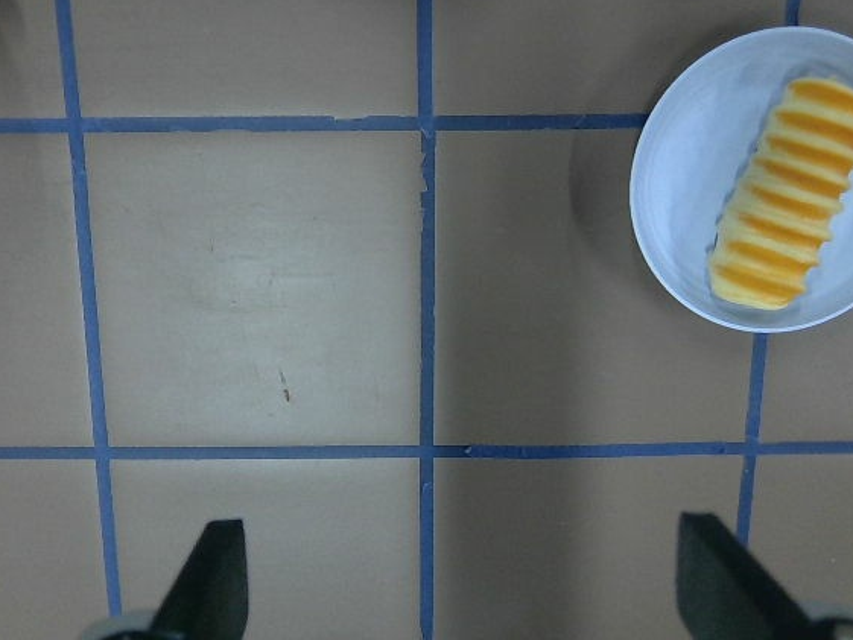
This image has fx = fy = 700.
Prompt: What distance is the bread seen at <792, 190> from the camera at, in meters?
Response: about 0.445 meters

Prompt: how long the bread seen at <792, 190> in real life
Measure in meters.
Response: about 0.150 meters

